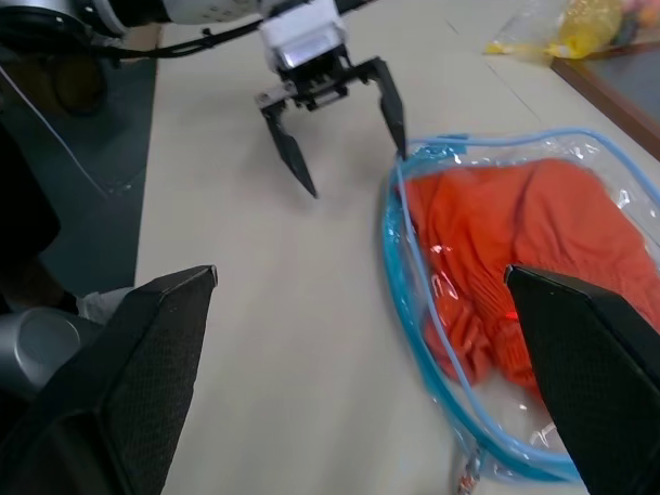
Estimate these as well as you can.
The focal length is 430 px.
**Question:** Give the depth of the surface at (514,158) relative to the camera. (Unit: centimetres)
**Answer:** 38.8cm

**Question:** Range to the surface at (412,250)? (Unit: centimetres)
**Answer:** 30.3cm

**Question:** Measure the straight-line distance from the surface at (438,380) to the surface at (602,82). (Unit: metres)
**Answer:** 0.406m

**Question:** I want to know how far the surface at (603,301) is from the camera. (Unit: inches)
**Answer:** 2.9in

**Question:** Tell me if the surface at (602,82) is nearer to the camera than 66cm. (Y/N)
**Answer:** Y

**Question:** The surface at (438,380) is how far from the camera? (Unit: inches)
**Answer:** 9.6in

